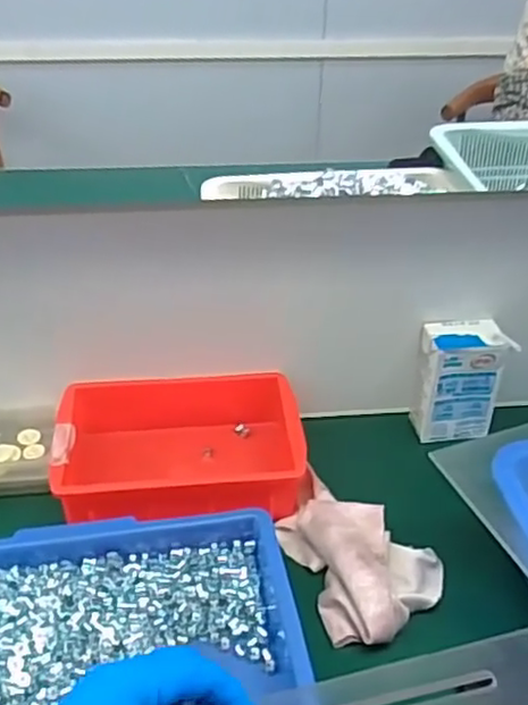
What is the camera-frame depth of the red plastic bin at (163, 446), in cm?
62.9
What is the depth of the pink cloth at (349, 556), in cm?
55.1
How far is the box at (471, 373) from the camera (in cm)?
66.1
